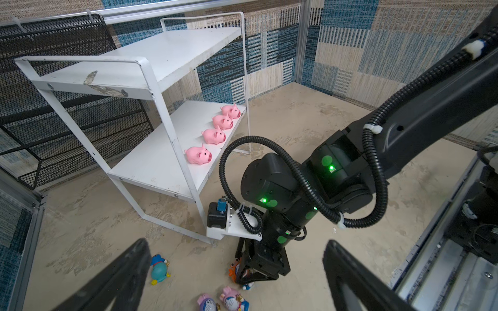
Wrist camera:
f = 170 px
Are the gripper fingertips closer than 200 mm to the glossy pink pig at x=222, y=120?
No.
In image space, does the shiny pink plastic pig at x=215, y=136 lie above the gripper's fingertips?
Yes.
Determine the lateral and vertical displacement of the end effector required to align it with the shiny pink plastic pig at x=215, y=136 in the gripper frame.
Left: 45 mm and down: 50 mm.
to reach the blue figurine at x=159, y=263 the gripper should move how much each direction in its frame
Left: 156 mm, down: 261 mm and forward: 158 mm.
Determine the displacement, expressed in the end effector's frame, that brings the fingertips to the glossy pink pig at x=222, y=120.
Left: 34 mm, down: 33 mm and forward: 320 mm.
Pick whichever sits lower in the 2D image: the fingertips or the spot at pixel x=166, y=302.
The spot at pixel x=166, y=302.
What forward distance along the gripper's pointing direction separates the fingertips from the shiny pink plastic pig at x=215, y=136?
272 mm.
